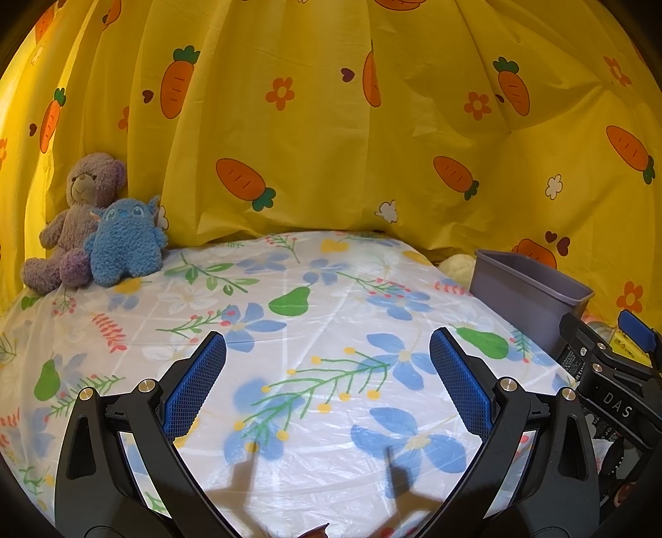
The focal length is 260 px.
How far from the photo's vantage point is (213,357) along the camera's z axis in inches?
3.68

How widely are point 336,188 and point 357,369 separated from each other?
15.57 inches

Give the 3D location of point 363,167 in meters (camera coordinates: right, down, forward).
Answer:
(0.074, -0.200, 0.494)

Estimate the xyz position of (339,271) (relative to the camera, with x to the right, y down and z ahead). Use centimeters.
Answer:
(2.0, 1.5, 46.6)

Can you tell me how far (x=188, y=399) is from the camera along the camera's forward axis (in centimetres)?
7.0

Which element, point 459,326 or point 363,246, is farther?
point 363,246

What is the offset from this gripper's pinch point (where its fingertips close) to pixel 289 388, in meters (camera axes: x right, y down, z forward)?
(-0.037, 0.089, 0.095)

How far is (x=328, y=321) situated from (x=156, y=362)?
0.231m

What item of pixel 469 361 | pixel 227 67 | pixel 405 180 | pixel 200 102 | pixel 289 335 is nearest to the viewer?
pixel 469 361

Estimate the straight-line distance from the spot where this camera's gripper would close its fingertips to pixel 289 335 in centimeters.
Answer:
18.8

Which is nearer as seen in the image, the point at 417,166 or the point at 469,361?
the point at 469,361

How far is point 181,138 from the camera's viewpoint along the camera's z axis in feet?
1.257

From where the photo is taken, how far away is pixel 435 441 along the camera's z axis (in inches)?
6.59

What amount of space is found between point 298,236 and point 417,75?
52.6cm

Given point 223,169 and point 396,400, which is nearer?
point 396,400

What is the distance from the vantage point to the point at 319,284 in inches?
16.78

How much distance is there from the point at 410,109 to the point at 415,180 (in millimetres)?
195

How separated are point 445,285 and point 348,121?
0.370m

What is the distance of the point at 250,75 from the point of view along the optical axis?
0.439 meters

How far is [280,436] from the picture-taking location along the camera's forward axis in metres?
0.175

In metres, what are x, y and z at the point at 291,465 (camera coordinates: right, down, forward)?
(-0.028, 0.159, 0.150)

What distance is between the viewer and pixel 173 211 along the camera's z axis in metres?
0.452

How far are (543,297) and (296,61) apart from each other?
0.630 m

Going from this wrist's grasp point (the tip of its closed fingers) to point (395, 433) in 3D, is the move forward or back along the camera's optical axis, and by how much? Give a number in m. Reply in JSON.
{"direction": "forward", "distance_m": 0.049}

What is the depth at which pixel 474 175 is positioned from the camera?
1.974 ft

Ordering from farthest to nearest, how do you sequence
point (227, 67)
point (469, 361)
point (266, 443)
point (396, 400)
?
1. point (227, 67)
2. point (396, 400)
3. point (266, 443)
4. point (469, 361)

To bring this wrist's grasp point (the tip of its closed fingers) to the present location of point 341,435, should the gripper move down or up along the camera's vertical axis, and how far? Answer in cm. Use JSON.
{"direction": "down", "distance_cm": 11.3}
